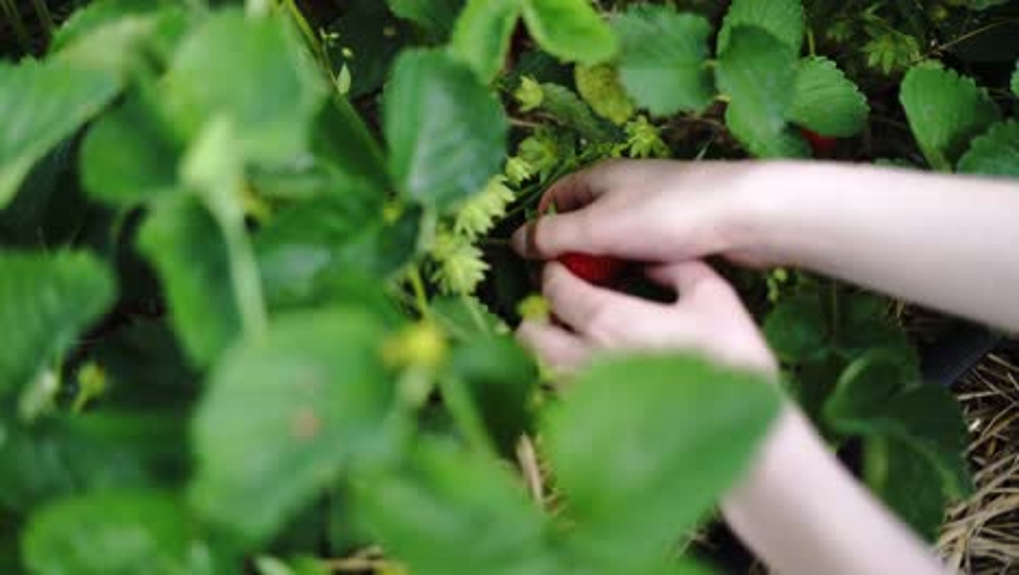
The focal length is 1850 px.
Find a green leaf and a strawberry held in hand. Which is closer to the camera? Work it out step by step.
Green leaf: pixel (288, 419), depth ~ 64.7 cm
Strawberry held in hand: pixel (593, 266), depth ~ 89.6 cm
Compare the depths: 64.7 < 89.6
Closer: green leaf
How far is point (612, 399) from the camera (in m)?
0.663
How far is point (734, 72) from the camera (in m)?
0.895
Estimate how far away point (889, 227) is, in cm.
82.3
